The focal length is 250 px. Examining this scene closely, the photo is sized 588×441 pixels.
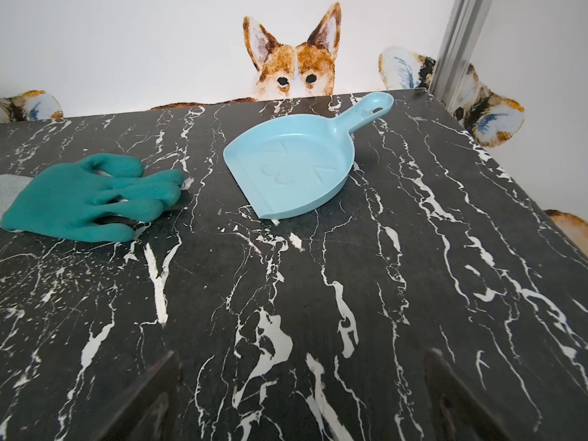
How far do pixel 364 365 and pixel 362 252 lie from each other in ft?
0.273

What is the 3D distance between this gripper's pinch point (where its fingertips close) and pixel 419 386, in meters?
0.101

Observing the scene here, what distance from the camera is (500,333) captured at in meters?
0.163

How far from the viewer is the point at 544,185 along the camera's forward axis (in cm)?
27.7

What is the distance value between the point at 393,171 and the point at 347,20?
9.70 inches

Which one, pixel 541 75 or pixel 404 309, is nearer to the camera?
pixel 404 309

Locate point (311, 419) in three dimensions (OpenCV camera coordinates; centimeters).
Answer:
(1.1, 10.9, 14.3)

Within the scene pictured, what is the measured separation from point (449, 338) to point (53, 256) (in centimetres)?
33.6

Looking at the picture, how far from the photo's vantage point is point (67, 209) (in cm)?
24.2

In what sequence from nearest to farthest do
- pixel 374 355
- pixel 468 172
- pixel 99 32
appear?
pixel 374 355 < pixel 468 172 < pixel 99 32

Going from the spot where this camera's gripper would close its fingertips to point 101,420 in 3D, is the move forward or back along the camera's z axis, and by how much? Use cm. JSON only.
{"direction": "back", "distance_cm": 3.4}

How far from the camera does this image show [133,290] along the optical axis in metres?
0.206

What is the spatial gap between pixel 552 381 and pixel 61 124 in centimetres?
62.0

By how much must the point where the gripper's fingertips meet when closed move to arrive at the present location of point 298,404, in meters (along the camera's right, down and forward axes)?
(-0.002, 0.052, 0.053)

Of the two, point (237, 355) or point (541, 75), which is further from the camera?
point (541, 75)

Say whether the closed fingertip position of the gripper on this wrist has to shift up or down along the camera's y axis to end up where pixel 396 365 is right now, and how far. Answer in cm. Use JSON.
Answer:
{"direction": "down", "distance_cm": 3.6}

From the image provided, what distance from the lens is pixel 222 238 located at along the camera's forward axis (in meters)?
0.233

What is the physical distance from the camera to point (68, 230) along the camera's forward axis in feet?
0.759

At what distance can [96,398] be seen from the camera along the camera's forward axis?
0.159 metres

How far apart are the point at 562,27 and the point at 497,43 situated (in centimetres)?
8.3

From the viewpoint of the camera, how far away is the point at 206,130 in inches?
14.12

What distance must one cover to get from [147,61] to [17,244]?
293 mm

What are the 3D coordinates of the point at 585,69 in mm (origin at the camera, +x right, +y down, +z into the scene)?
(288, -139, 232)

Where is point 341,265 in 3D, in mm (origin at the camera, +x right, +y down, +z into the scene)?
(41, 35, 206)

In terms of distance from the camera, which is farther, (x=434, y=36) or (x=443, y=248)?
(x=434, y=36)

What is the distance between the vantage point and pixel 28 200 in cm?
24.9

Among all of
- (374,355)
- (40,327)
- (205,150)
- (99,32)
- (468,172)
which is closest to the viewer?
(374,355)
